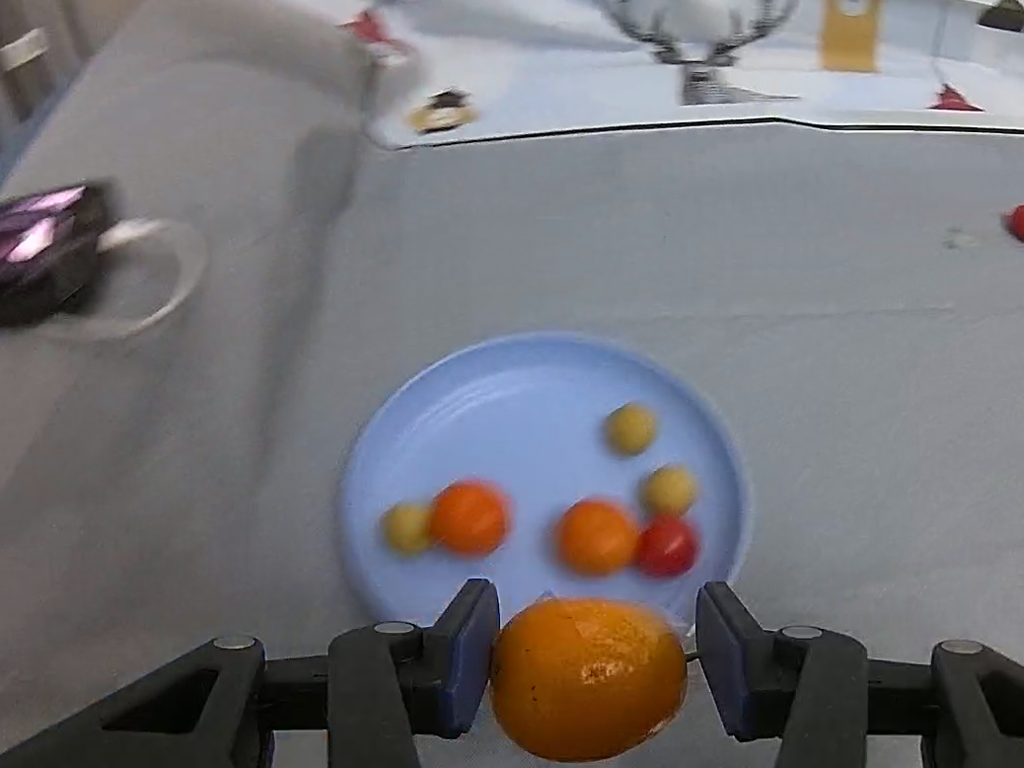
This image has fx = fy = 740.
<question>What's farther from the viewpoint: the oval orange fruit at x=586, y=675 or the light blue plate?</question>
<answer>The light blue plate</answer>
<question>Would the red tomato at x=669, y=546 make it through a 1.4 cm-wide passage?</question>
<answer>No</answer>
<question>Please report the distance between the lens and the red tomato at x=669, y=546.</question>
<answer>About 33.8 cm</answer>
